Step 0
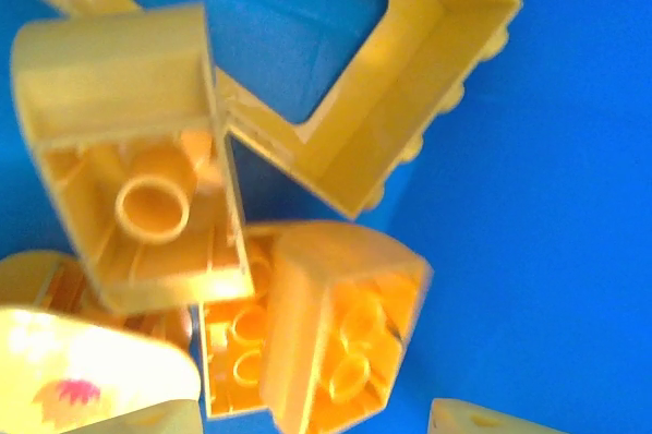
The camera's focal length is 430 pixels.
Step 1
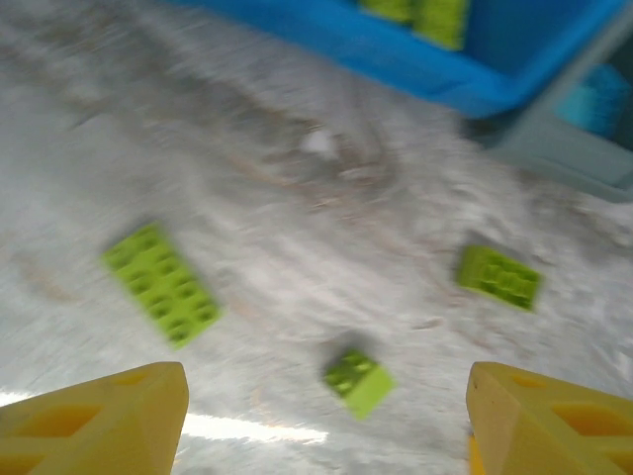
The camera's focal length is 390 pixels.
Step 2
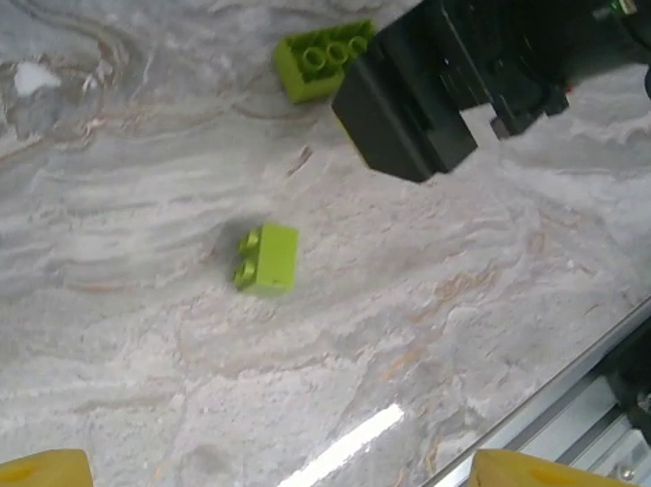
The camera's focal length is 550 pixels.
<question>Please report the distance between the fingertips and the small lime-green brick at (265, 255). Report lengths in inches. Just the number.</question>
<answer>7</answer>
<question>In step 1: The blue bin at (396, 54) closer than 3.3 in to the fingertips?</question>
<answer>Nope</answer>
